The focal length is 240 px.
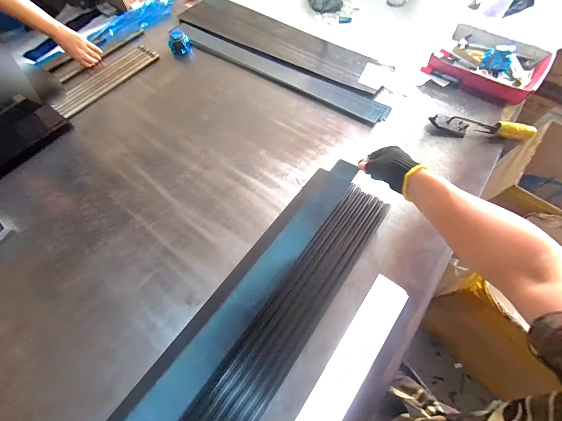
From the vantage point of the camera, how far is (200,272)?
0.549 meters

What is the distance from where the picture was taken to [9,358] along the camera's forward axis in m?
0.526

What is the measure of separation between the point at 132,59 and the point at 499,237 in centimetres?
115.7

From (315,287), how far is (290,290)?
5.7 centimetres

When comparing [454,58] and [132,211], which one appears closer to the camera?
[132,211]

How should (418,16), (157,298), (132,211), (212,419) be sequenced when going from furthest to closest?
1. (418,16)
2. (132,211)
3. (157,298)
4. (212,419)

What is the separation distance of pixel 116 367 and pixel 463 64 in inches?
51.51

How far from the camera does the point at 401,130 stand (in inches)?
28.61

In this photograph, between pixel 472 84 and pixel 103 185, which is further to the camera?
pixel 472 84

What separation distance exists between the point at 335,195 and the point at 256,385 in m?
0.429

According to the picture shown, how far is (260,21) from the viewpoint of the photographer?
3.348ft

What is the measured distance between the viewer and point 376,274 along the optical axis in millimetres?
539

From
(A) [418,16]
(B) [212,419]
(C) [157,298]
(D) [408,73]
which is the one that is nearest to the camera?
(B) [212,419]

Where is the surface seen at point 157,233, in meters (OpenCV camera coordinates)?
(-0.309, 0.057, 0.596)

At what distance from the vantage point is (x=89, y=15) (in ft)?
4.805

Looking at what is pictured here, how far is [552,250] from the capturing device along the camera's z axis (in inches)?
10.74

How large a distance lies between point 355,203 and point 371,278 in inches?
7.14

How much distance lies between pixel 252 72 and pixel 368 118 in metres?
0.444

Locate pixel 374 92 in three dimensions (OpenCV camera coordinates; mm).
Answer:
(306, -384, 777)

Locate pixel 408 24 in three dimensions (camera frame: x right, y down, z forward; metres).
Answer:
(0.504, -0.737, 0.944)

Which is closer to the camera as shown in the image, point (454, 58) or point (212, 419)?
point (212, 419)

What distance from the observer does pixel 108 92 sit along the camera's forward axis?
2.646 feet

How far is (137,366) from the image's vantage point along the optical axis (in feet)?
1.625
